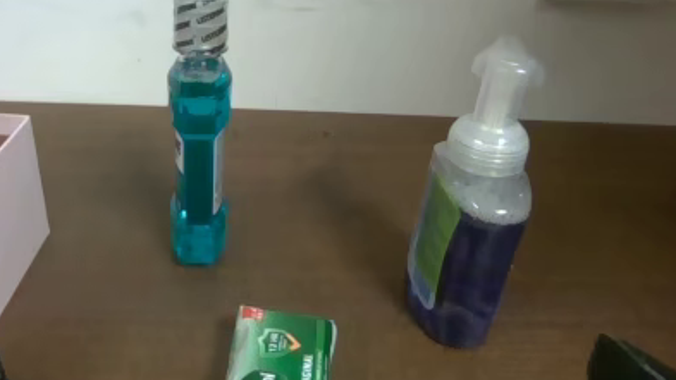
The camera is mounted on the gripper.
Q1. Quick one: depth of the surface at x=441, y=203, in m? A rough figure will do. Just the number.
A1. 0.32

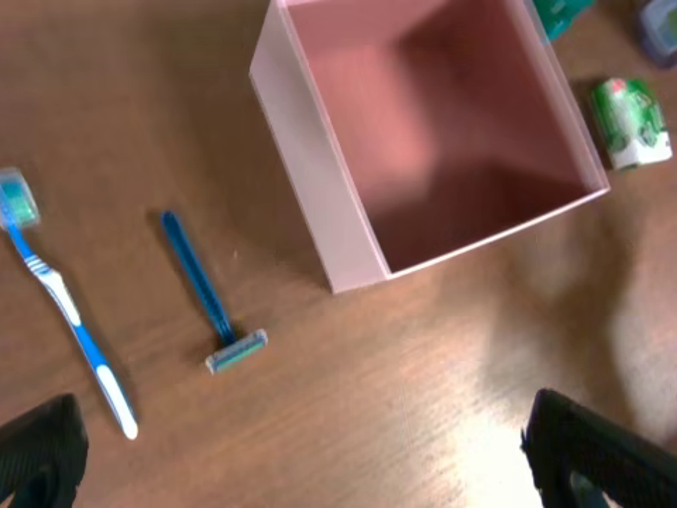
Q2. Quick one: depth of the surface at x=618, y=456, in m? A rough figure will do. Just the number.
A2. 0.07

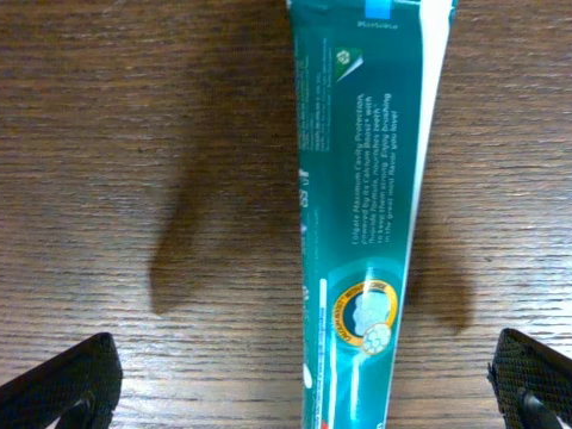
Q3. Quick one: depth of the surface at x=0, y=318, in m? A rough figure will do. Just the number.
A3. 0.12

